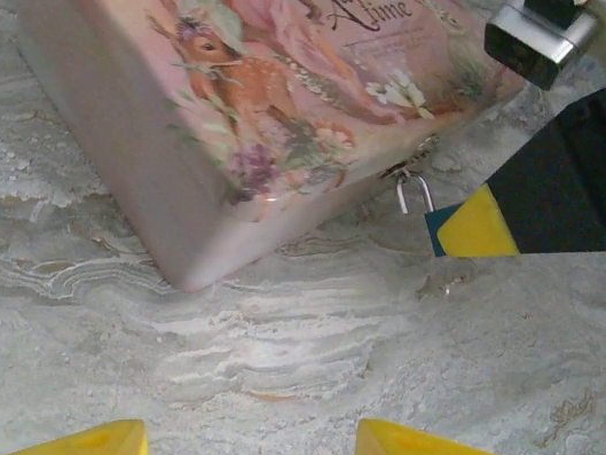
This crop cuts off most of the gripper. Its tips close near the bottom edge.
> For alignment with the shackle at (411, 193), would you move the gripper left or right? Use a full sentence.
Relative to the gripper, the shackle at (411, 193) is on the right.
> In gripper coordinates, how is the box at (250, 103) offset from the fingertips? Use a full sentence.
In the end effector's own frame, reaching the box at (250, 103) takes a move of 1 millimetre left, 57 millimetres up and 111 millimetres forward.
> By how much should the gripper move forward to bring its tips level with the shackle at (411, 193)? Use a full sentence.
The axial distance from the jaws to the shackle at (411, 193) is 250 millimetres.
